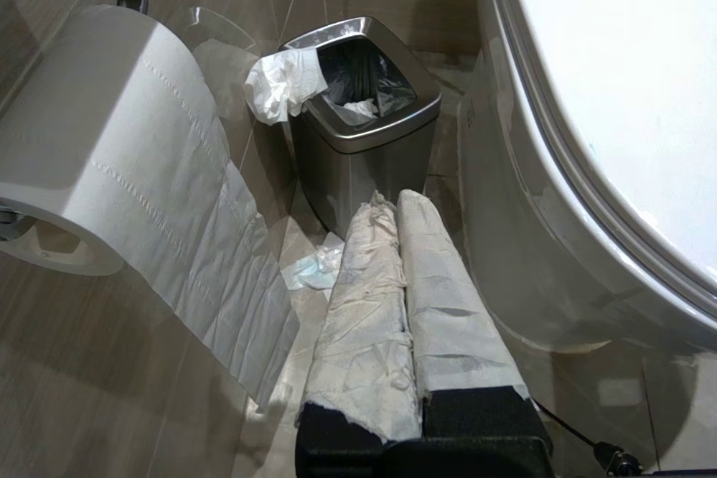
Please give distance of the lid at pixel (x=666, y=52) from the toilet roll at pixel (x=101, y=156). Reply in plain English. Approximately 0.459 m.
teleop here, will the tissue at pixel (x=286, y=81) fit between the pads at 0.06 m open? No.
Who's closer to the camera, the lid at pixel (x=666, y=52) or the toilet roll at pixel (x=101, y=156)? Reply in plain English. The toilet roll is closest.
